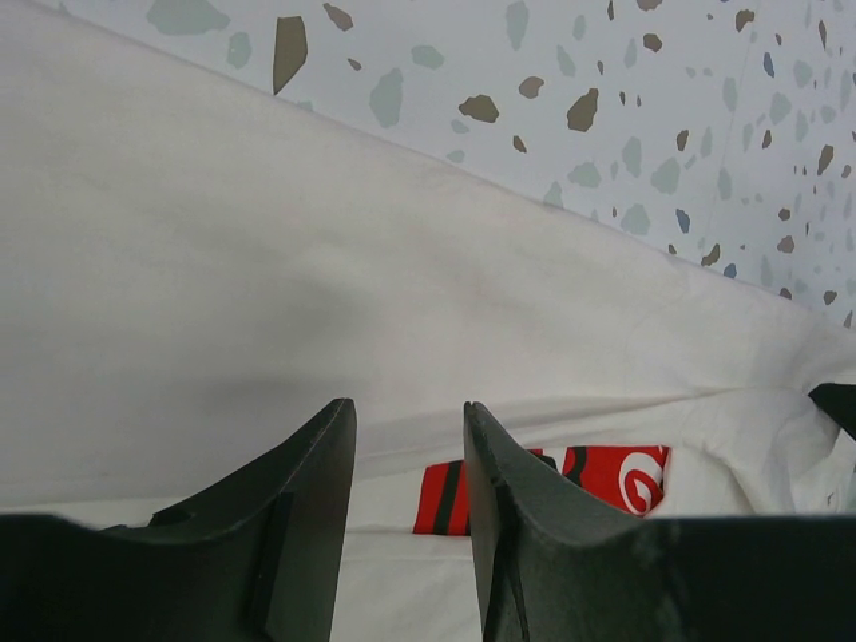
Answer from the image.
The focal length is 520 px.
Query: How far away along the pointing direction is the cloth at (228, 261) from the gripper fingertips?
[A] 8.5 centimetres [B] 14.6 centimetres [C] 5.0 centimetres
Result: [C] 5.0 centimetres
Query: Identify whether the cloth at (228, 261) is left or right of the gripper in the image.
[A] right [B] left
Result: [B] left
